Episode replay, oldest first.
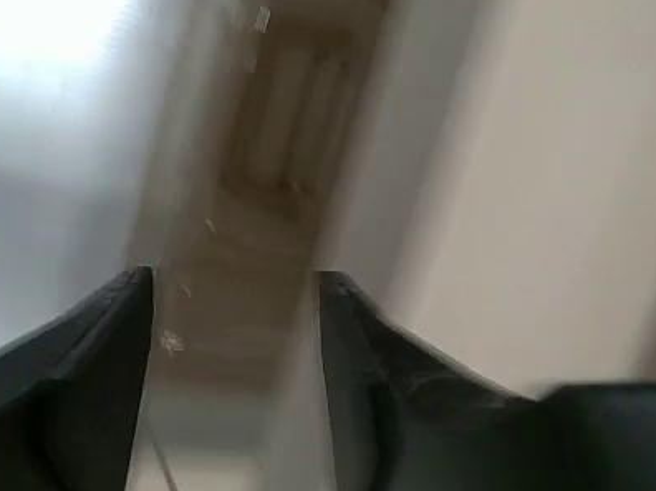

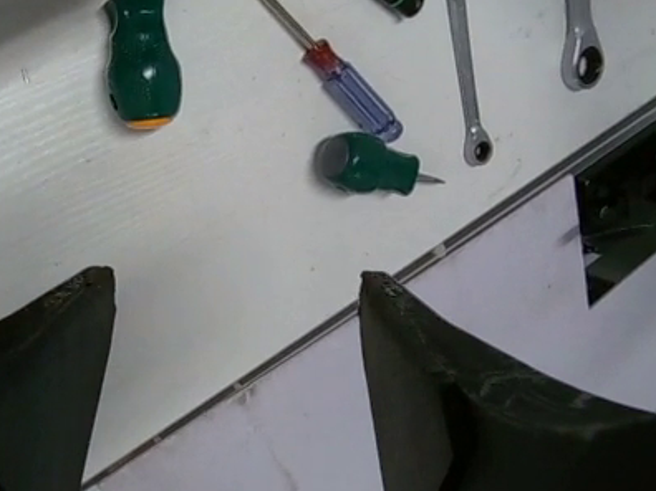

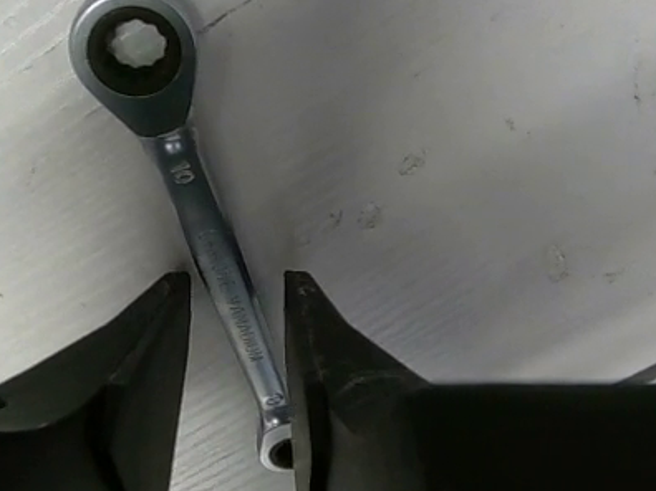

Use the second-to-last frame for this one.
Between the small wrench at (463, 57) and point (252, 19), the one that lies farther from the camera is the small wrench at (463, 57).
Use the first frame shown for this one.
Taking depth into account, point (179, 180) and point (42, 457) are 11.9 inches apart.
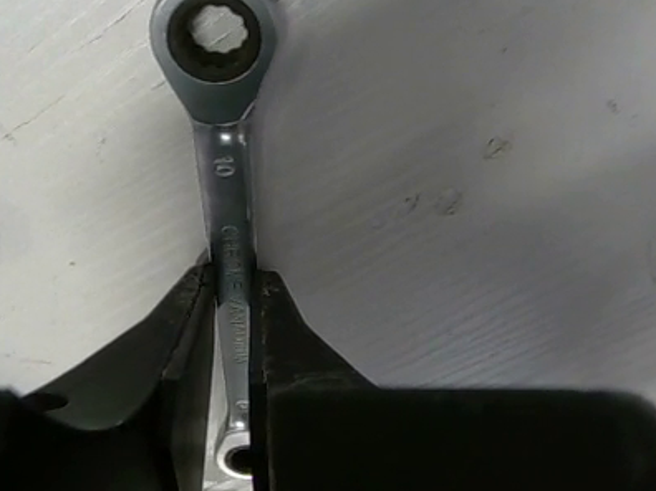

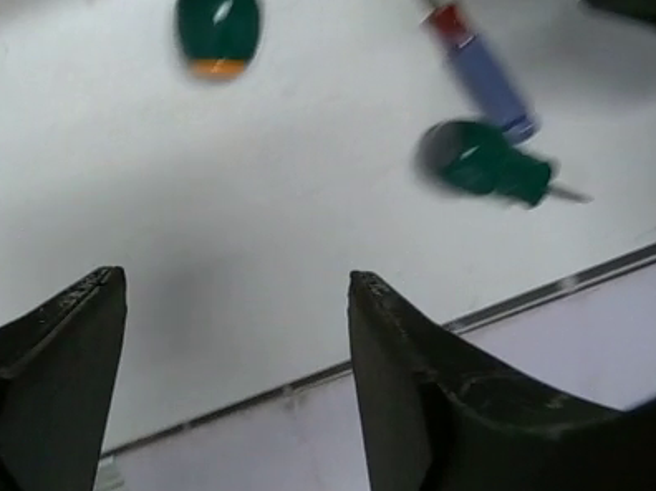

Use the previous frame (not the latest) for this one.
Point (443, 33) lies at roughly 4.6 inches from the camera.
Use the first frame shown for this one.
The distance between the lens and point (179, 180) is 14.3 inches.
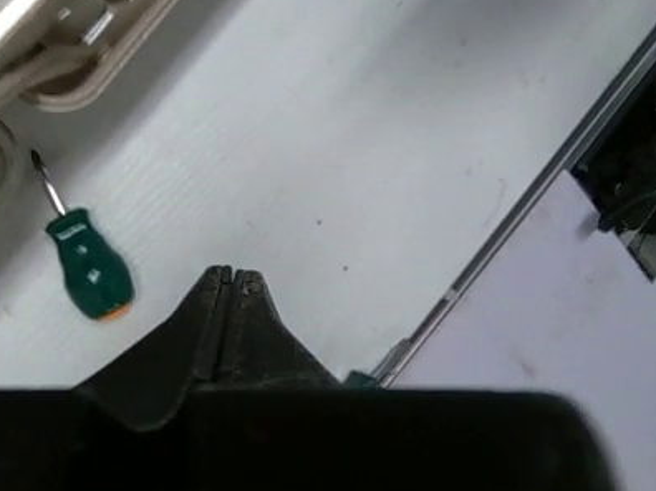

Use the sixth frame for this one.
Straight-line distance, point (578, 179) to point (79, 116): 13.7 inches.
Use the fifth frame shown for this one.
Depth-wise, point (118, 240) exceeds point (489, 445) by 8.9 inches.
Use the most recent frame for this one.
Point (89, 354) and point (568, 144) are 14.0 inches apart.
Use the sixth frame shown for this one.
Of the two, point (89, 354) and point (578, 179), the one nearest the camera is point (89, 354).
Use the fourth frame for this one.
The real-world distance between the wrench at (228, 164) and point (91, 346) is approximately 2.6 inches.
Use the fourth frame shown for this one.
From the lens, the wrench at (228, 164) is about 4.9 inches away.
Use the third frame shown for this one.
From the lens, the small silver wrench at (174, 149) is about 4.8 inches away.
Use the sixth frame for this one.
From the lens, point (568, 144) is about 18.9 inches away.
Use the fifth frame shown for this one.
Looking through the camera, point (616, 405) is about 16.0 inches away.
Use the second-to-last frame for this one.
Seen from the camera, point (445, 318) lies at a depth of 13.8 inches.
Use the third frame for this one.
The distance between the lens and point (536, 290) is 6.7 inches.
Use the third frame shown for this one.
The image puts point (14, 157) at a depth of 4.7 inches.
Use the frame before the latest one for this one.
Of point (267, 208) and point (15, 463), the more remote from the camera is point (267, 208).
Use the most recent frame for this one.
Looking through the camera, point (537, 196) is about 18.7 inches away.
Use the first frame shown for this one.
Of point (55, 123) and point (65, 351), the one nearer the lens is point (65, 351).
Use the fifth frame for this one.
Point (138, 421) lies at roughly 12.6 inches from the camera.
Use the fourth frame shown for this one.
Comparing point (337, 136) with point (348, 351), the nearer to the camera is point (337, 136).
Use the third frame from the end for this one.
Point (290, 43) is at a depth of 4.5 inches.
